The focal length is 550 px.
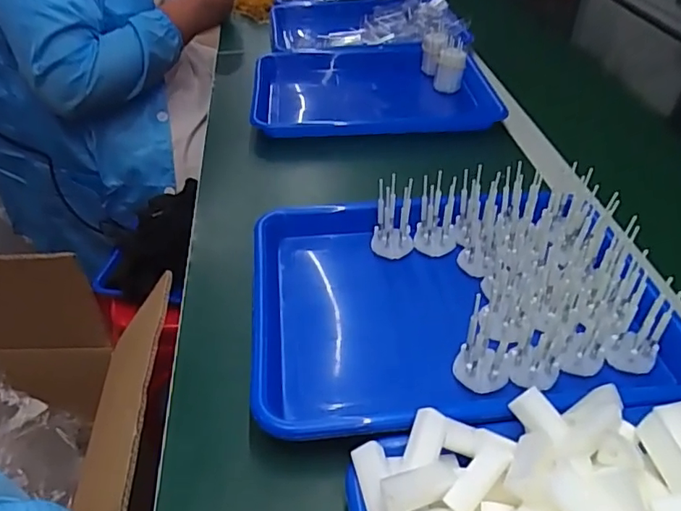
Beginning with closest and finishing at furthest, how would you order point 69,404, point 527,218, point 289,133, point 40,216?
1. point 527,218
2. point 289,133
3. point 69,404
4. point 40,216

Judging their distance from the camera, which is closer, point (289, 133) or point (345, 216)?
point (345, 216)

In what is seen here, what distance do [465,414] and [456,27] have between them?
76.2 centimetres

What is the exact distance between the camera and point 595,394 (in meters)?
0.360

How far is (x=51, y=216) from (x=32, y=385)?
526 mm

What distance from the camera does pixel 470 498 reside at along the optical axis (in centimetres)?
31.1

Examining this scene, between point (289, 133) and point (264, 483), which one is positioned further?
point (289, 133)

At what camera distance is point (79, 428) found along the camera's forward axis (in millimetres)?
807

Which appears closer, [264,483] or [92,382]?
[264,483]

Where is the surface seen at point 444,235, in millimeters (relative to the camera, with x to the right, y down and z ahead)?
(97, -19, 513)

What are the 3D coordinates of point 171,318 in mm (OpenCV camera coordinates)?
(-257, 95, 829)

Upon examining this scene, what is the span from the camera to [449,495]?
0.313 metres

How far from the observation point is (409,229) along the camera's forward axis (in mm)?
518

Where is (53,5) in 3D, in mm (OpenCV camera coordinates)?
(-438, -382, 833)

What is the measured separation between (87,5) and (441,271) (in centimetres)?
74.1

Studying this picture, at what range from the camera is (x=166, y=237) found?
2.937 ft

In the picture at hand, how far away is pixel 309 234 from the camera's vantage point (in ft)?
1.779

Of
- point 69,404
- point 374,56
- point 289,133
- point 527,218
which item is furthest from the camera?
point 374,56

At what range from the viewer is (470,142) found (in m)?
0.738

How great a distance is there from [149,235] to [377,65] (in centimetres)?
46.3

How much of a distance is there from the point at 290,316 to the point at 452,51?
507mm

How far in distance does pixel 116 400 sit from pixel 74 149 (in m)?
0.530

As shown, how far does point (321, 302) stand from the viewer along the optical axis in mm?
470
